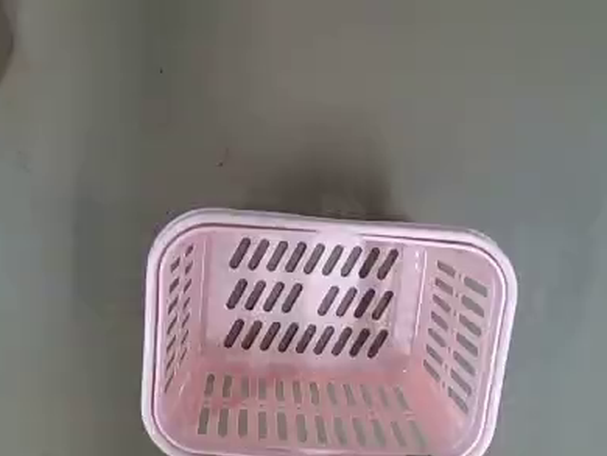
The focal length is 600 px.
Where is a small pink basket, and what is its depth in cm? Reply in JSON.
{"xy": [316, 344], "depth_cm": 61.4}
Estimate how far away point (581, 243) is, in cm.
59.4
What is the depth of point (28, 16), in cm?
55.1
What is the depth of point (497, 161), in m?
0.578
